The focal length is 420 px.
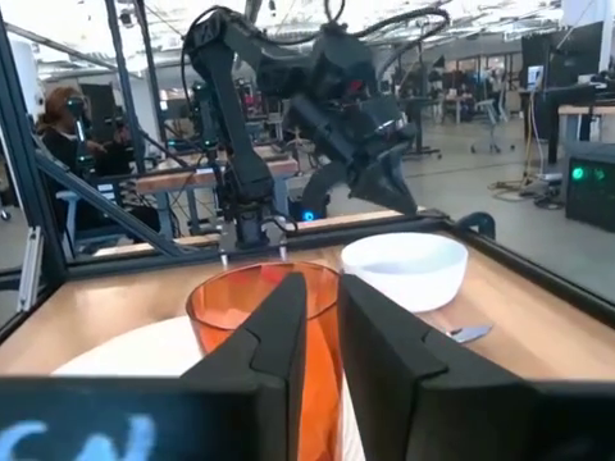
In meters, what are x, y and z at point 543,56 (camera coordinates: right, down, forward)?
(2.013, -1.484, 3.640)

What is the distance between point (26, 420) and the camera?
3.3cm

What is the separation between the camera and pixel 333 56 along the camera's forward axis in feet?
1.57

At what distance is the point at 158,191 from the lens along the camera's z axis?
86.46 inches

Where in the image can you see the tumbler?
(237,307)

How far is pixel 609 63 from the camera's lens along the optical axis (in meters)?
3.34

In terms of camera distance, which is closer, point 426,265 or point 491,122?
point 426,265

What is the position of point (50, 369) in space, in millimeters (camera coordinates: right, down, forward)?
(-318, 172, 490)

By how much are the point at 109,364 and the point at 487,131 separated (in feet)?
17.38

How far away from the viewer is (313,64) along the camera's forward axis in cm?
49.8

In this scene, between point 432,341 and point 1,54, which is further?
point 1,54

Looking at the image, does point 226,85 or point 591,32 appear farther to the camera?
point 591,32

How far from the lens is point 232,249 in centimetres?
78.9

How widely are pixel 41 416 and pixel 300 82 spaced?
533mm

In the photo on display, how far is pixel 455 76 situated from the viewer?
16.267ft

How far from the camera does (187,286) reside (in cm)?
70.0

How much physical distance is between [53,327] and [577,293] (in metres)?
0.71

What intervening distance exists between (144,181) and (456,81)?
4095 millimetres
